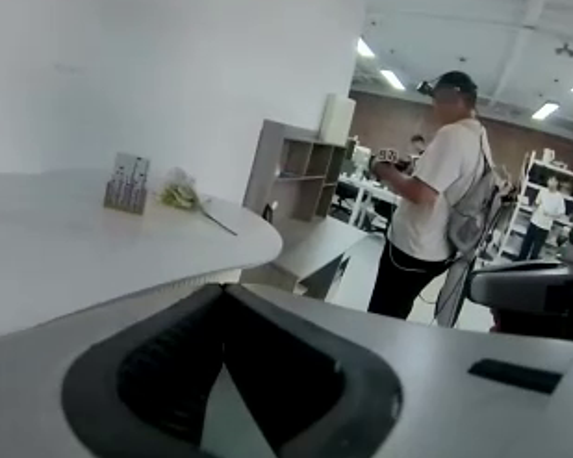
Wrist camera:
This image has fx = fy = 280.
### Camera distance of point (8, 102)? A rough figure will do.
About 43 centimeters

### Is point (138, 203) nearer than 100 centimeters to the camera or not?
Yes

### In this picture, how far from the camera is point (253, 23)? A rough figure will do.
About 97 centimeters

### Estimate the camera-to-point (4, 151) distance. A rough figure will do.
About 48 centimeters

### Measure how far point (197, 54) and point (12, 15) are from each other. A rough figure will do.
About 63 centimeters

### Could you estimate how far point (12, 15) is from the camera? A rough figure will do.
About 33 centimeters

